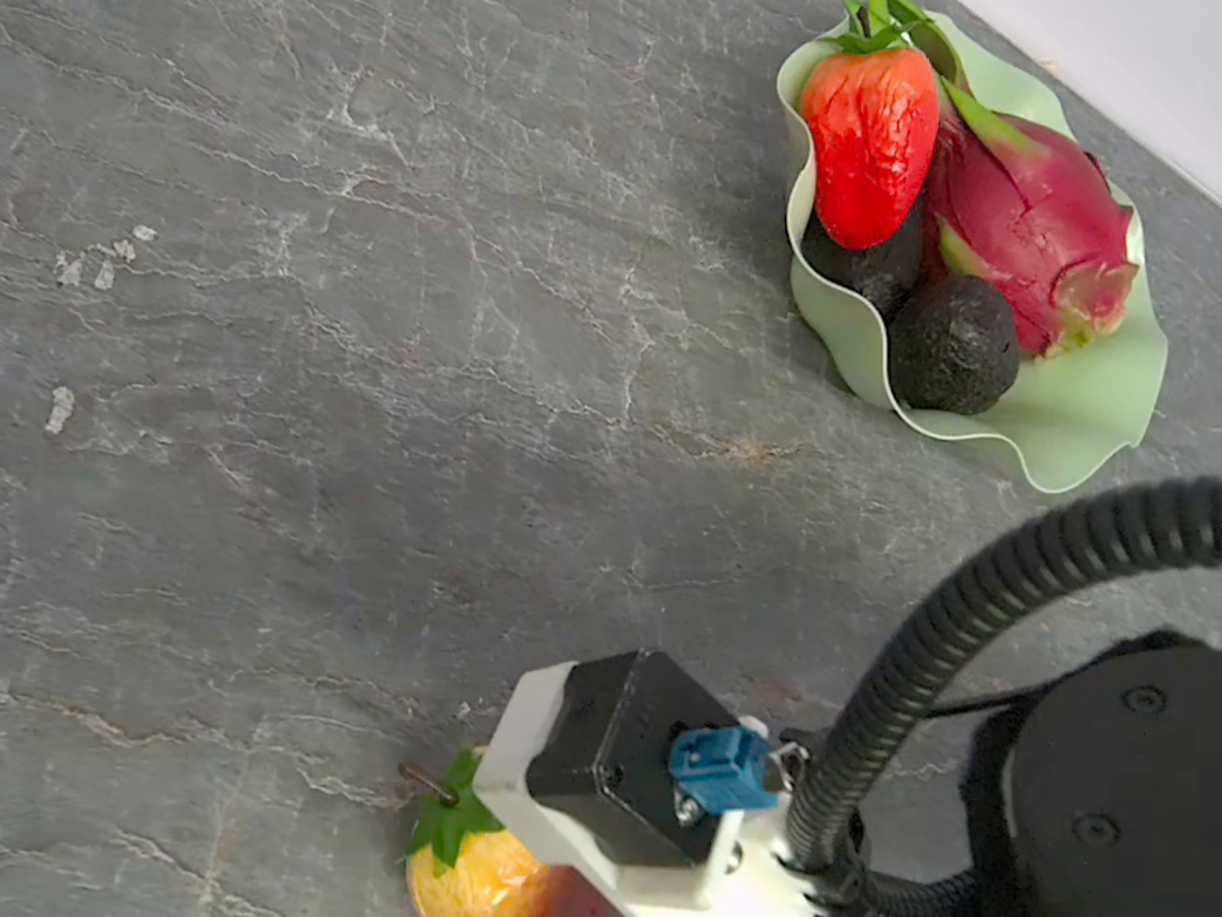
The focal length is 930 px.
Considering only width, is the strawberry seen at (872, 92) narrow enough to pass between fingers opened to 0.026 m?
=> no
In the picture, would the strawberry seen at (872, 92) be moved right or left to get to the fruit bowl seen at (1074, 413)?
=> right
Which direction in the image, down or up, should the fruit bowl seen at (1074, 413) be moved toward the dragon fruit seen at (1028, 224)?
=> up
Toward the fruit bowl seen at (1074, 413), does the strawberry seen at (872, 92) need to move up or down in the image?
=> down
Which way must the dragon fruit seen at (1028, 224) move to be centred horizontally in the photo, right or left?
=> left
